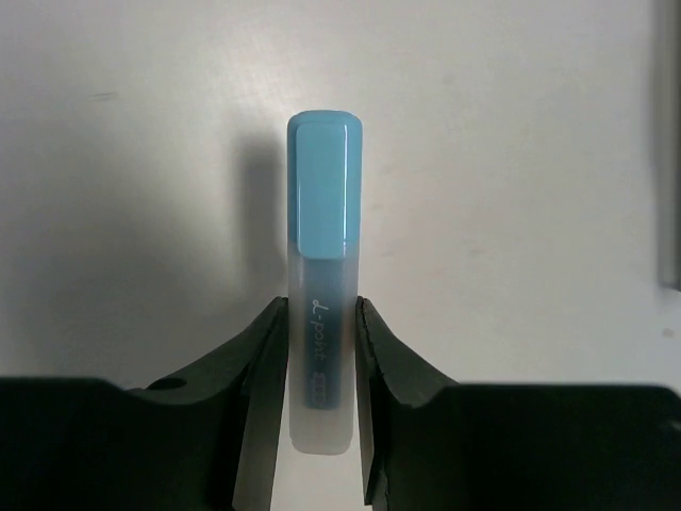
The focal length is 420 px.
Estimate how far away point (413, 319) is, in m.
0.22
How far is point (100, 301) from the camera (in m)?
0.17
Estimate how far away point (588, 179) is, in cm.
24.1
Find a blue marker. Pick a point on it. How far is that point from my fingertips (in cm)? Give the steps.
Where the fingertips would meet: pixel (323, 308), depth ≈ 14.9 cm
Blue marker: pixel (325, 137), depth ≈ 12.0 cm
Forward = object depth - fingertip depth = 12.0 - 14.9 = -2.9 cm
Right of the fingertips ≈ 0.2 cm
Down from the fingertips ≈ -5.2 cm
Straight-line distance = √(forward² + right² + down²) = √((-2.9)² + 0.2² + (-5.2)²) = 6.0 cm
